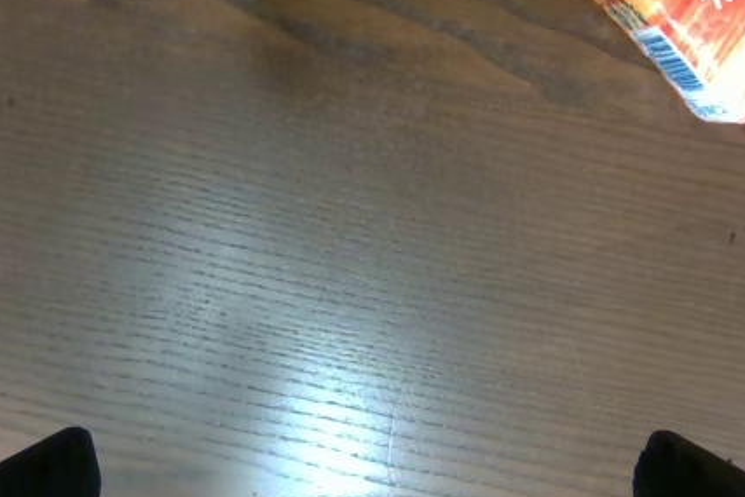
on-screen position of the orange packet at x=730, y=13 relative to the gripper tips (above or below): above
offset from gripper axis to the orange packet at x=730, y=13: 11.6cm right, 6.5cm up
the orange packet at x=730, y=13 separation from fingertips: 18.0cm
